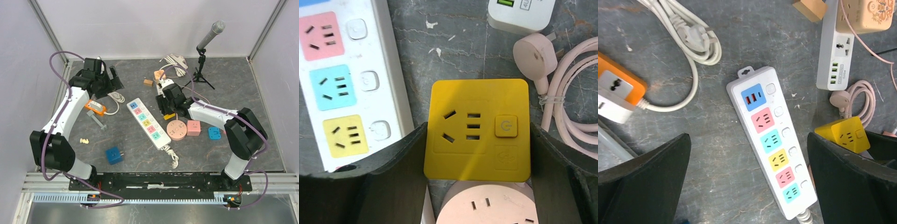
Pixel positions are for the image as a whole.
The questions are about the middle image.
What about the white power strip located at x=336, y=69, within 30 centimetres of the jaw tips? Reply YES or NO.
YES
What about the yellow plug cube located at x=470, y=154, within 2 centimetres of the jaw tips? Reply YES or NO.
NO
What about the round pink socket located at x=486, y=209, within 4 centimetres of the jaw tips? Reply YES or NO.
NO
